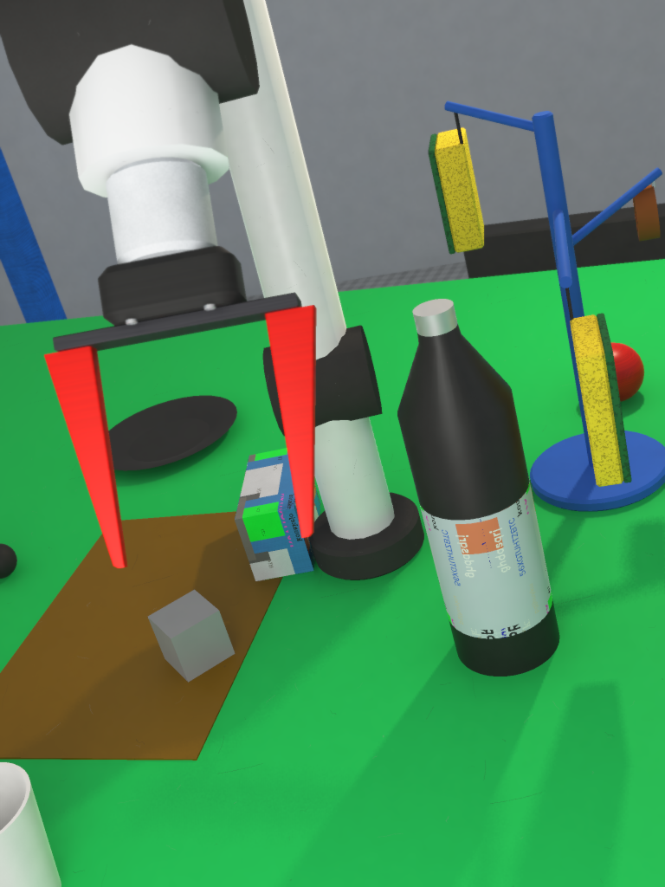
For the log: distance between the point at (534, 531) and the block near (191, 635)? Answer: Approximately 325 millimetres
Could you check if the point at (344, 536) is closer to the camera than 2000 millimetres? Return a boolean. Answer: True
How far does the point at (534, 531) lie from the point of view of this shot? Answer: Approximately 868 millimetres
Okay, the bottle near (476, 501) versus the point at (287, 521): which one's closer to the camera? Answer: The bottle near (476, 501)
What's the distance from my viewpoint to the point at (230, 140)? Answer: Approximately 948 millimetres
The plate near (170, 431) and the bottle near (476, 501): distance? Answer: Approximately 732 millimetres
What distance separates the plate near (170, 431) from the camera? Answer: Approximately 1481 millimetres
